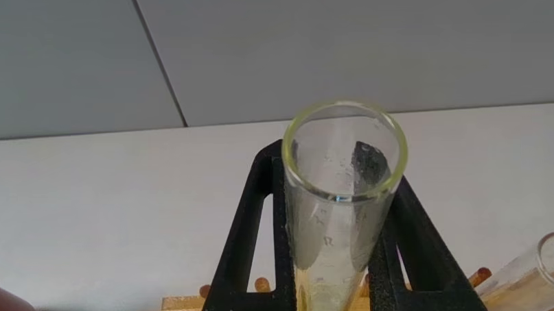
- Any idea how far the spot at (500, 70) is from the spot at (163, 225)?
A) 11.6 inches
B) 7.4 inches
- A
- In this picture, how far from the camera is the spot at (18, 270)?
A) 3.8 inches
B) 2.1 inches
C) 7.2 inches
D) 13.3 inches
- D
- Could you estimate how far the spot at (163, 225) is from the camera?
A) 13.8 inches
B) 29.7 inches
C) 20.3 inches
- A
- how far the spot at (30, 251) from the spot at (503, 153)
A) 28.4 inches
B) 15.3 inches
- B
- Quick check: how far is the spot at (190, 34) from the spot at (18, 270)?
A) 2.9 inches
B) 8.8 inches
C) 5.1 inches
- B
